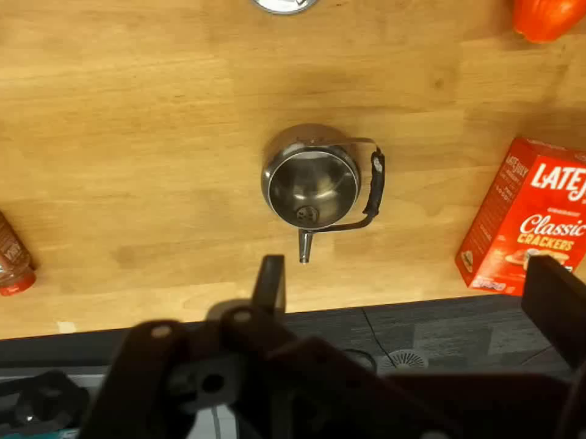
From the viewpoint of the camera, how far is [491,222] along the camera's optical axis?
1.810ft

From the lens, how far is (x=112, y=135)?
531mm

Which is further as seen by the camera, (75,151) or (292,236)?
(292,236)

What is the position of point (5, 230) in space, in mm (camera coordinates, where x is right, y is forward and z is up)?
(-351, 580, -13)

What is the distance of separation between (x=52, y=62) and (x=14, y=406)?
1.032 meters

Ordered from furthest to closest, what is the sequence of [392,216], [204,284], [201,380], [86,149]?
[204,284]
[392,216]
[86,149]
[201,380]

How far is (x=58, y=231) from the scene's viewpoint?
602 mm

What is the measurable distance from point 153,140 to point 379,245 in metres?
0.321

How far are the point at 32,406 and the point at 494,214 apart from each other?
1176mm

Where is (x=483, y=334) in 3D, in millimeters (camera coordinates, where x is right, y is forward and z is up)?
(803, 1834, -487)

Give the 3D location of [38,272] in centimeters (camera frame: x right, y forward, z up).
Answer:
(-34.4, 63.8, -7.2)

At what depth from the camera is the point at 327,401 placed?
0.080 metres

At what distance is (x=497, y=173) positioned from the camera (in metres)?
0.557

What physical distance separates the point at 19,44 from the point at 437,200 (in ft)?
1.644

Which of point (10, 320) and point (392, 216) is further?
point (10, 320)

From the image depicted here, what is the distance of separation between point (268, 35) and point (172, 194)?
22.9 centimetres

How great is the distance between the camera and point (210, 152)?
54.1cm

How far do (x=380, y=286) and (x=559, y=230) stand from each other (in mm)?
253

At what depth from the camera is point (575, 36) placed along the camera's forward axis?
47.0cm

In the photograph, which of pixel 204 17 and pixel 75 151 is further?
pixel 75 151

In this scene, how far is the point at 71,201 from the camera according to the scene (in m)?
0.578

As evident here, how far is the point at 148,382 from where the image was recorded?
91 millimetres

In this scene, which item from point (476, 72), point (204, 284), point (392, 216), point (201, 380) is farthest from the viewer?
point (204, 284)
